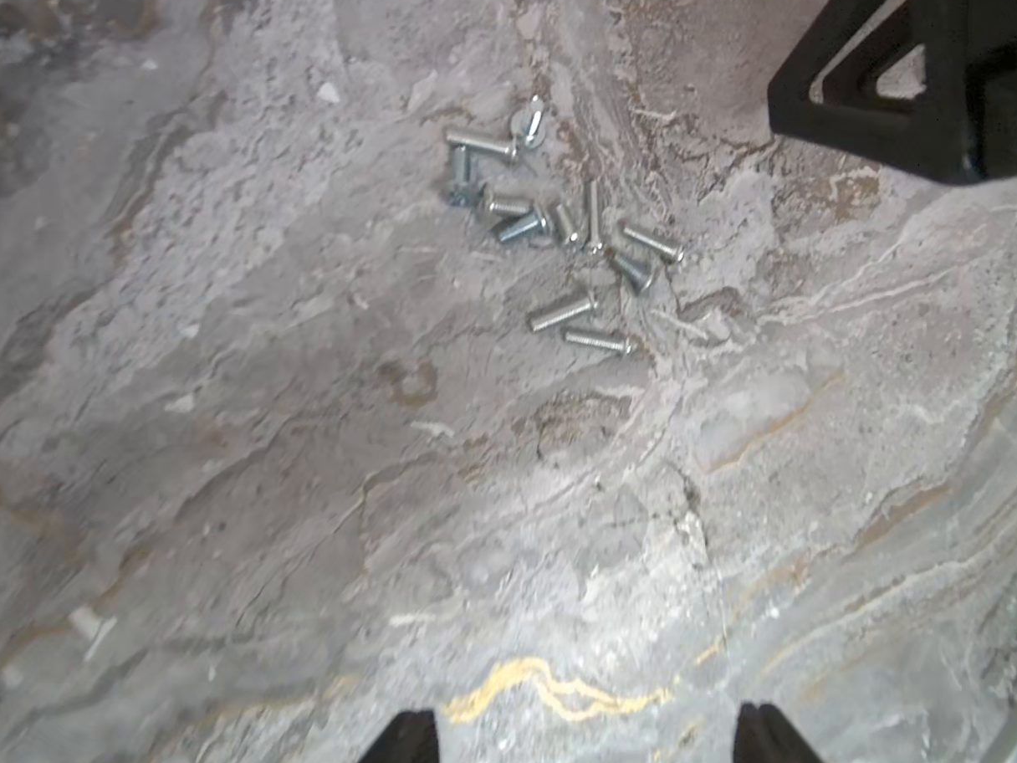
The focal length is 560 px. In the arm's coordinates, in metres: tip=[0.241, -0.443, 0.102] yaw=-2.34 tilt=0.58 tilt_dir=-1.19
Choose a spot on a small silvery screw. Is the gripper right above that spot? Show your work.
Small silvery screw: pixel (669, 248)
Going straight down, the gripper lands at: (517, 596)
Gap right in the image: about 0.048 m
Gap up in the image: about 0.103 m
Image right, in the arm's axes = (cos(yaw), sin(yaw)) = (cos(-2.34), sin(-2.34)) = (-0.696, -0.718)
Image up, in the arm's axes = (-sin(yaw), cos(yaw)) = (0.718, -0.696)
Move = gap right * image right + gap up * image up = 0.048 * (-0.696, -0.718) + 0.103 * (0.718, -0.696) = (0.041, -0.106) m
New position = tip + move = (0.241, -0.443) + (0.041, -0.106) = (0.282, -0.549) m
Distance to move = sqrt(0.041^2 + (-0.106)^2) = 0.114 m
Lined up (within 0.02 m)? 0.114 >= 0.02, so no
